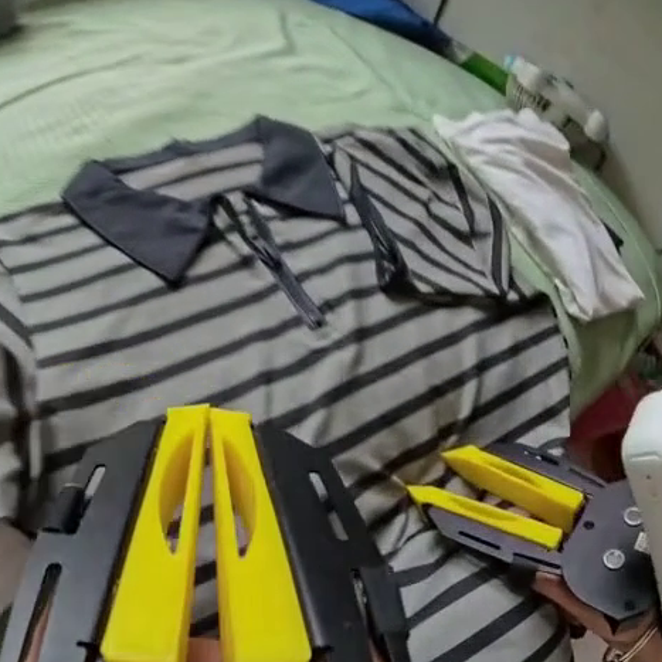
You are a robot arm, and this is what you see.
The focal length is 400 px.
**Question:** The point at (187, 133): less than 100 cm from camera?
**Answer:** Yep

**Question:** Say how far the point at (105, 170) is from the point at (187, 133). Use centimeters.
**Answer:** Approx. 13.7 cm

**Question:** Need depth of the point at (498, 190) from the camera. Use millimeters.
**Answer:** Approx. 596 mm

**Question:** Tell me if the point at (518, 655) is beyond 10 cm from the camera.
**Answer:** Yep

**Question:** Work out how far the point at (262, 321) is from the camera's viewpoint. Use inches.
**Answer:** Approx. 14.0 in

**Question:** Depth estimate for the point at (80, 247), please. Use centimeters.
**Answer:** Approx. 33.8 cm

